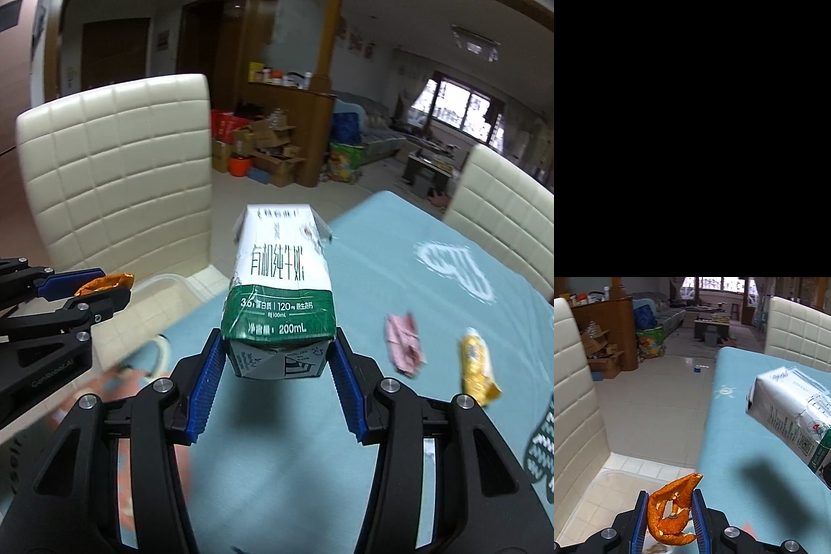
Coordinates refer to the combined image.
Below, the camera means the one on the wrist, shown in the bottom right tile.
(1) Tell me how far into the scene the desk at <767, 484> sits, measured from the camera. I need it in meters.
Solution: 0.197 meters.
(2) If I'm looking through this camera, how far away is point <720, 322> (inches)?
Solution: 115.2 inches.
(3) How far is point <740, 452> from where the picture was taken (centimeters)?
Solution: 23.4 centimeters.
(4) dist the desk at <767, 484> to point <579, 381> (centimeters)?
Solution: 42.8 centimeters.
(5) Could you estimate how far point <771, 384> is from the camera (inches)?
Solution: 5.6 inches.
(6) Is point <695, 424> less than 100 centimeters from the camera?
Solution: No.
